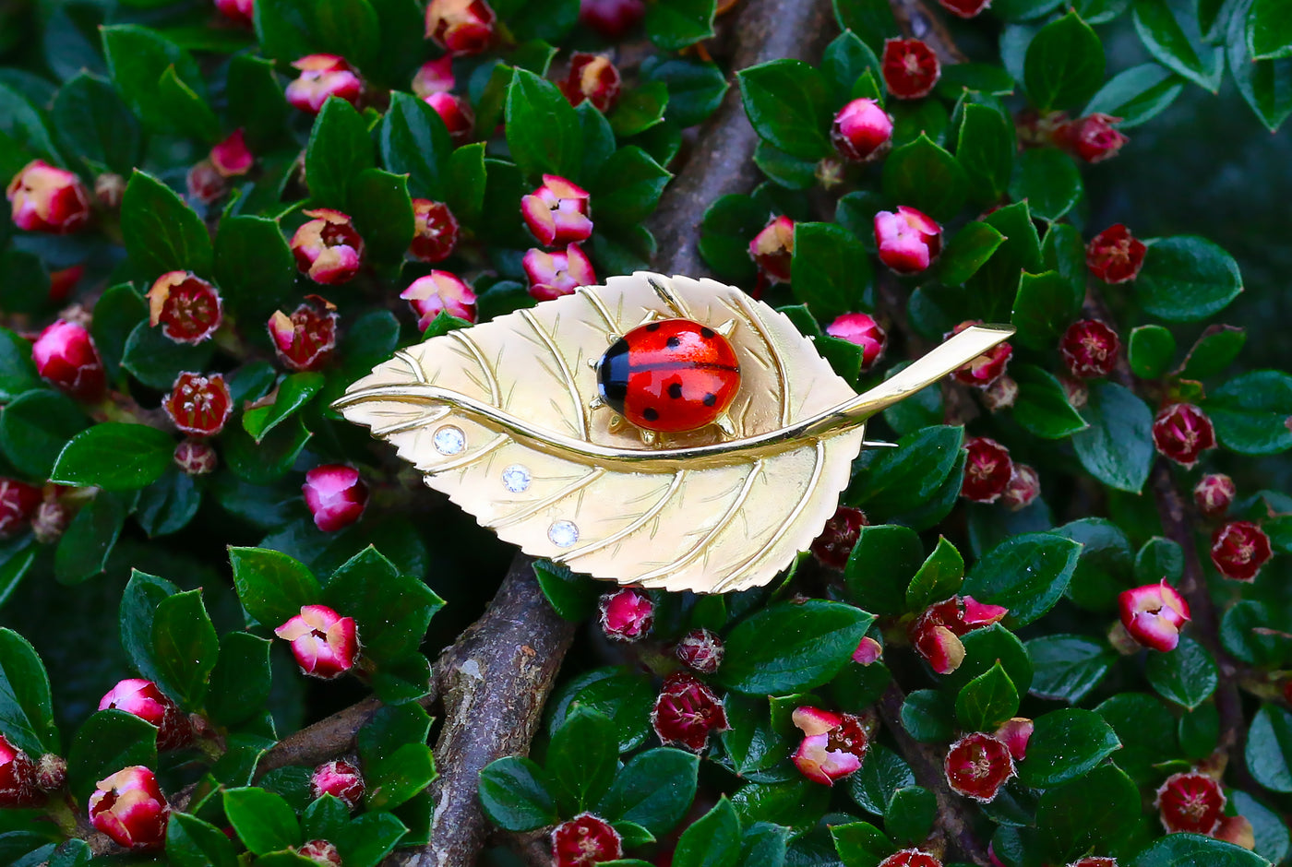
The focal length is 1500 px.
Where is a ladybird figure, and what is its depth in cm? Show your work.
Pixel: (669, 377)
Endpoints: (597, 377), (739, 376)
Apparent span = sqrt((739 - 597)^2 + (377 - 376)^2) = 142 px
Real span: about 1.1 cm
Distance = focal length * real span / apparent span = 1500 * 1.1 / 142 = 11.6 cm
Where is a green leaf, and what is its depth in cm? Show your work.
Pixel: (792, 647)
Endpoints: (716, 676), (874, 618)
Apparent span = sqrt((874 - 716)^2 + (676 - 618)^2) = 168 px
Real span: about 1.2 cm
Distance = focal length * real span / apparent span = 1500 * 1.2 / 168 = 10.7 cm
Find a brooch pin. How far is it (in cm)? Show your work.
Pixel: (639, 426)
Endpoints: (339, 406), (1005, 338)
Apparent span = sqrt((1005 - 339)^2 + (406 - 338)^2) = 669 px
Real span: about 5.1 cm
Distance = focal length * real span / apparent span = 1500 * 5.1 / 669 = 11.4 cm
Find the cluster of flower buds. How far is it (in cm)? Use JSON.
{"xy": [950, 629], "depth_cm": 11.2}
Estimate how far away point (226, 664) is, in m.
0.111
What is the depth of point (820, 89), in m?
0.128
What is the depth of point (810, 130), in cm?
12.8
